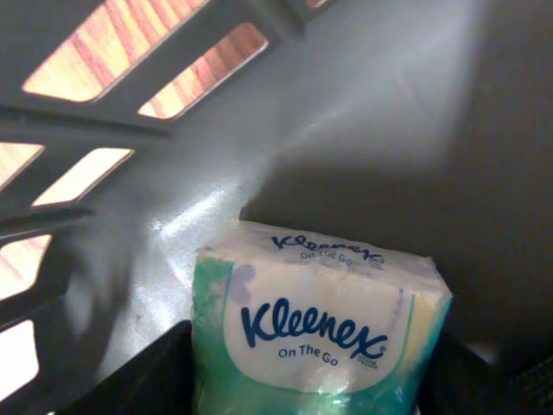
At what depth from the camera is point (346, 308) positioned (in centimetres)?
7.0

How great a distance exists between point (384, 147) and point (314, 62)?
0.088ft

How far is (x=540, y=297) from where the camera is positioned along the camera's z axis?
9.2 centimetres

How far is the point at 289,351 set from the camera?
0.073 m

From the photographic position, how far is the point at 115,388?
6.7 centimetres

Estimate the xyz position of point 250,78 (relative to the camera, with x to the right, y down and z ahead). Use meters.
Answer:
(-0.006, -0.031, 0.095)

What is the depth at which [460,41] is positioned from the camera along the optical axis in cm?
8.7

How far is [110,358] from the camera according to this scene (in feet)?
0.388

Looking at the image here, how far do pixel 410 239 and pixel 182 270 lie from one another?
0.062 meters

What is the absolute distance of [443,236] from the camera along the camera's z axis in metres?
0.095

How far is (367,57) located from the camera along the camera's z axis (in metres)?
0.091

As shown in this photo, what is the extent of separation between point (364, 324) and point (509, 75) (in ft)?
0.218

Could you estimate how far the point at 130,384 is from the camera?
0.069 m

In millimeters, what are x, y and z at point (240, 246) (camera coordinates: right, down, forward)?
(-7, 8, 79)

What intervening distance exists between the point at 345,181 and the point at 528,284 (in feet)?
0.173

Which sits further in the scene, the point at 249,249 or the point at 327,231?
the point at 327,231

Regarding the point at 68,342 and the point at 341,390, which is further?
the point at 68,342

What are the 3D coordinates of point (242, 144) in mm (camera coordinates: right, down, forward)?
(-8, -16, 100)

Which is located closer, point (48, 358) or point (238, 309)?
point (238, 309)

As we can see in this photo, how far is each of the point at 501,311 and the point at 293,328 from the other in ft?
0.194

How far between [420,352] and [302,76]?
0.067 meters
